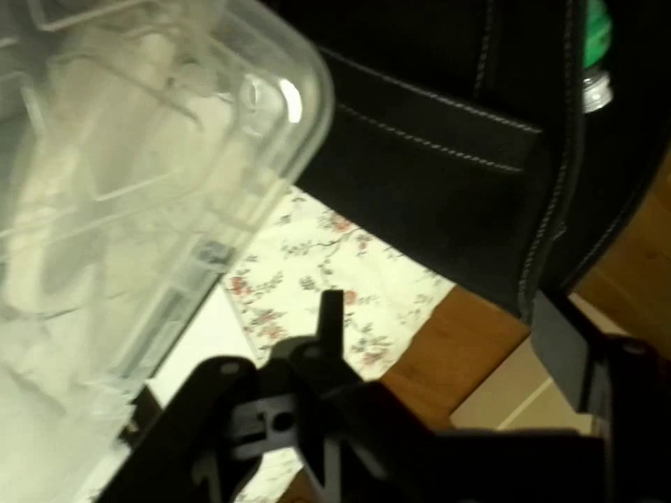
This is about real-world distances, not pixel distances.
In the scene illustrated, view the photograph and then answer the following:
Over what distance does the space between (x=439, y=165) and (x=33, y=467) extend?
332 millimetres

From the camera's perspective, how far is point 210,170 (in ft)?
0.89

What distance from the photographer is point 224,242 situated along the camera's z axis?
0.30 m

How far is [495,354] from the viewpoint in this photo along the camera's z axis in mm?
2180

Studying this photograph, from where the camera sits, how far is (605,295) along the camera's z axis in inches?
87.68

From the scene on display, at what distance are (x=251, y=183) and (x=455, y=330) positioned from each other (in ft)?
6.16

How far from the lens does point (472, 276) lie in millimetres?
395

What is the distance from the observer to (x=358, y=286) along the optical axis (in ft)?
2.21

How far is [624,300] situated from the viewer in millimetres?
2277

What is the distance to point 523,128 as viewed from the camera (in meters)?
0.30

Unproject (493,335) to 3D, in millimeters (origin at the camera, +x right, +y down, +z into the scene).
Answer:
(657, 351, 2118)

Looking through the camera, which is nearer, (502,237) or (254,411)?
(254,411)

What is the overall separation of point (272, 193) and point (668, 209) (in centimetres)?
228.5

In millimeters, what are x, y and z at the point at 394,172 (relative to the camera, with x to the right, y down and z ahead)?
(40, -54, 349)

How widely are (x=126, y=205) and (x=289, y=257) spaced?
35.8cm

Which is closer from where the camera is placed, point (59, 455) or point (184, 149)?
point (184, 149)

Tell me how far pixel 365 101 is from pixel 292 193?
30.2cm

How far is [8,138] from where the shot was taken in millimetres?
242

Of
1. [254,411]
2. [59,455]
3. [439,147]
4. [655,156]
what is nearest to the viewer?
[254,411]

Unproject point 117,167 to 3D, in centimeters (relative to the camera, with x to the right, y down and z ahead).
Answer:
(-10.9, -4.2, 26.0)

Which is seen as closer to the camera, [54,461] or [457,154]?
[457,154]

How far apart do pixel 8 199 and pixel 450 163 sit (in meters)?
0.24

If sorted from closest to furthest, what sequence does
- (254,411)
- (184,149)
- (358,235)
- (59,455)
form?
(254,411)
(184,149)
(59,455)
(358,235)
